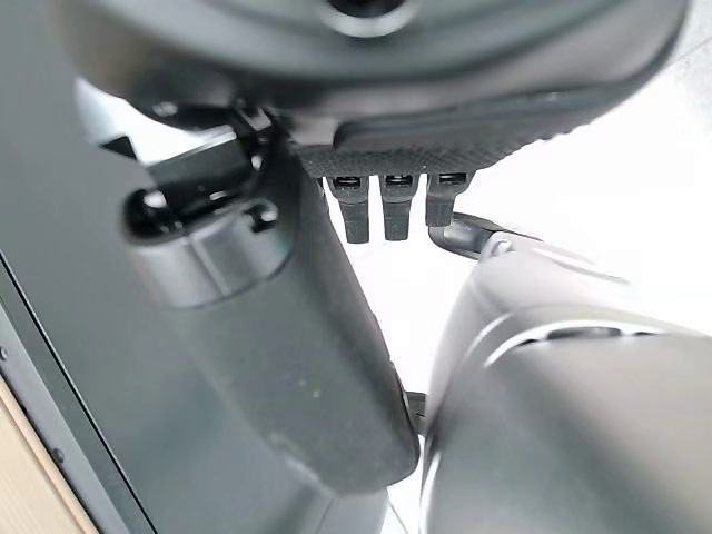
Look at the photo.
how far away is pixel [168, 227] from the camera in this shot
Answer: 62 mm from the camera.
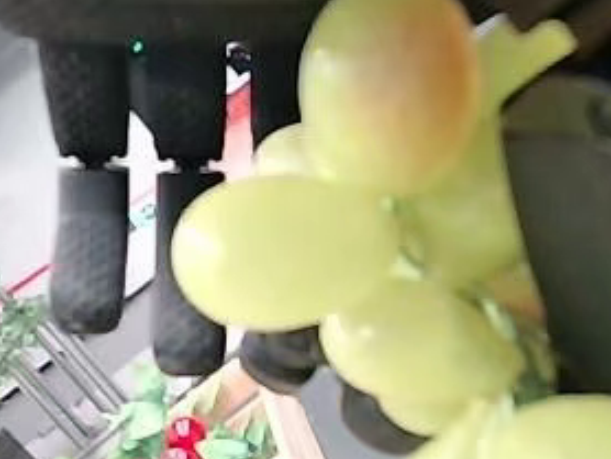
how far away is pixel [486, 247] from the camera in this shot
Answer: 82 mm from the camera.
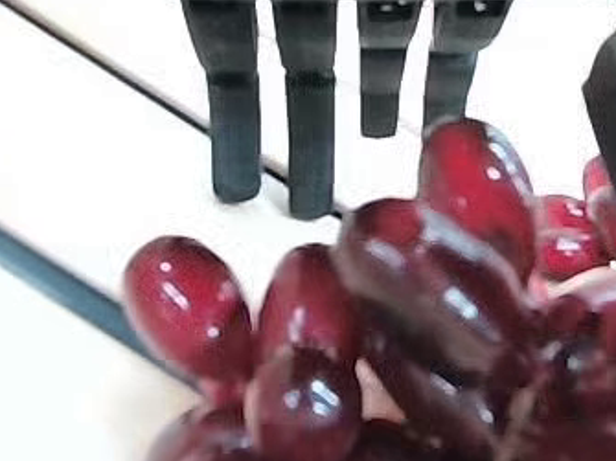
how far away is pixel [455, 210] from the camera in this shot
Answer: 90 mm from the camera.
